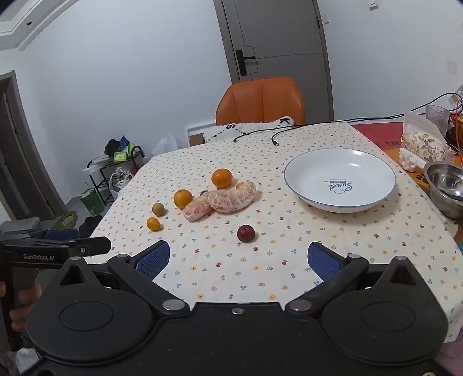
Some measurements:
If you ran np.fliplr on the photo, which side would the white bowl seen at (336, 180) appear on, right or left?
left
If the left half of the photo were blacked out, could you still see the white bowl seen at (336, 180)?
yes
